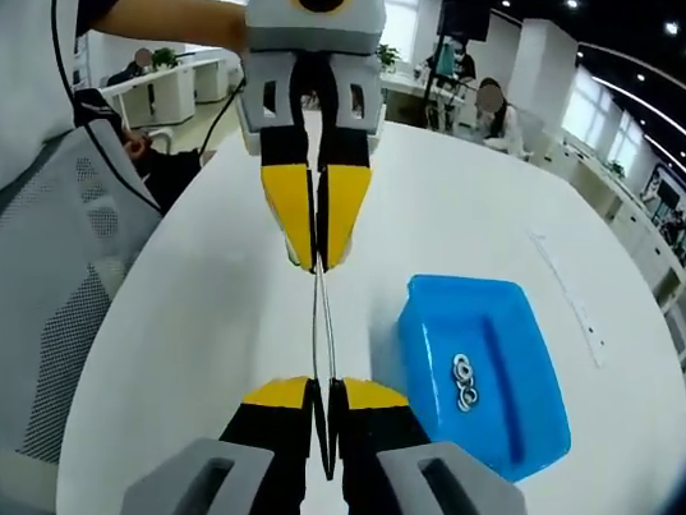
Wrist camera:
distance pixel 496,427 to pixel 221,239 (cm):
32.5
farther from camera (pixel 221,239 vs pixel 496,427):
pixel 221,239
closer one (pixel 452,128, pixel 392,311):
pixel 392,311
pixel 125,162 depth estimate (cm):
22.4
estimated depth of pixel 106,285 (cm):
20.9
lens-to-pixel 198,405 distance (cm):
15.2
